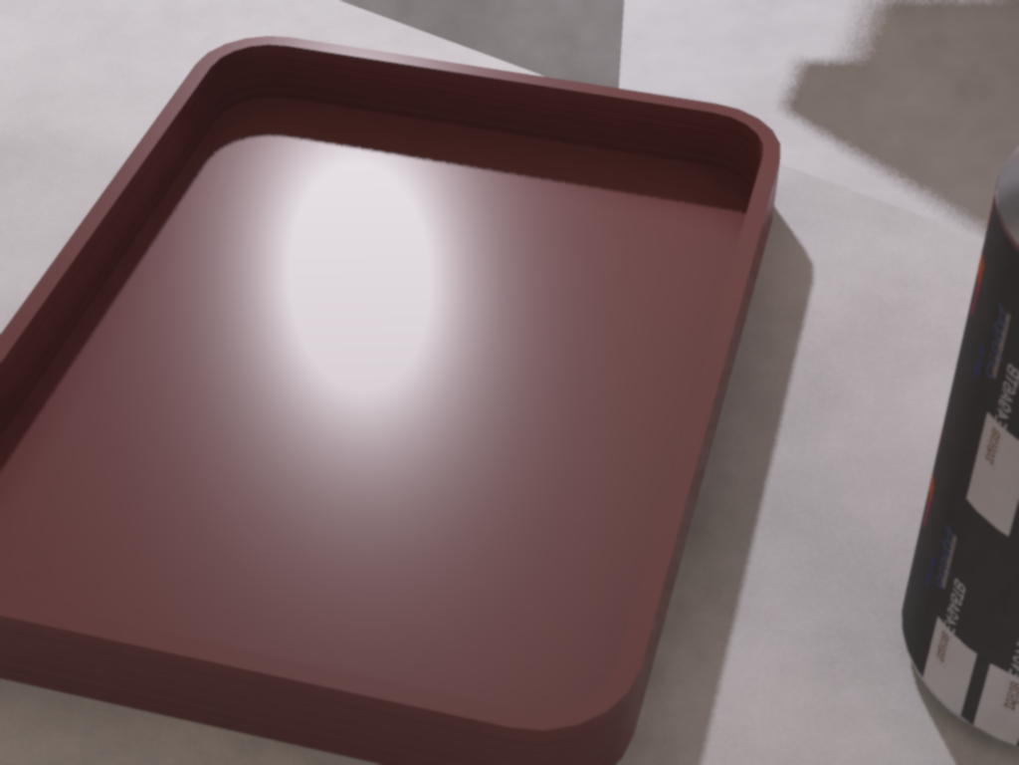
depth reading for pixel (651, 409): 18.6 inches
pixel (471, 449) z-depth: 18.1 inches
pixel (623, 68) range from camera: 36.5 inches
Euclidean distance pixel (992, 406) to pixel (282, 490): 6.8 inches
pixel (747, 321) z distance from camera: 19.8 inches
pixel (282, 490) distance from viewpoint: 17.7 inches
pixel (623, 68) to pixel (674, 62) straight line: 1.0 inches
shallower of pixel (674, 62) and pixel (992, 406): Pixel (992, 406)
